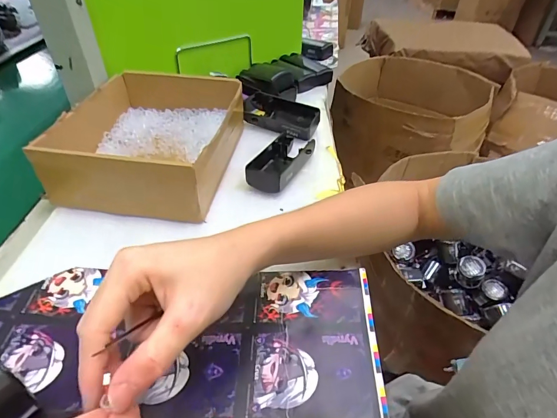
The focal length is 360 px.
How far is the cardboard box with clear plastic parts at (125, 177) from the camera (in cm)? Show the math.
Endpoints: (23, 148), (235, 146)
Physical size ≈ 26.3 cm
Size in pixels = √((235 - 23)² + (148 - 146)²) = 212 px
Depth = focal length × physical size / size in pixels = 360 × 26.3 / 212 = 44.7 cm
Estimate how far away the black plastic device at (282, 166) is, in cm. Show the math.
Endpoints: (261, 191), (314, 139)
Physical size ≈ 9.1 cm
Size in pixels = √((314 - 261)² + (191 - 139)²) = 74 px
Depth = focal length × physical size / size in pixels = 360 × 9.1 / 74 = 44.3 cm
